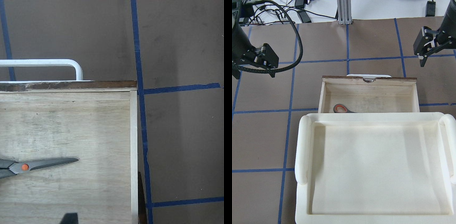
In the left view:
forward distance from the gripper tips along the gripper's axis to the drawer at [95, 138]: 21.2 centimeters
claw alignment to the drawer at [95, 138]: left 7.0 centimeters, up 2.2 centimeters
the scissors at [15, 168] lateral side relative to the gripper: left
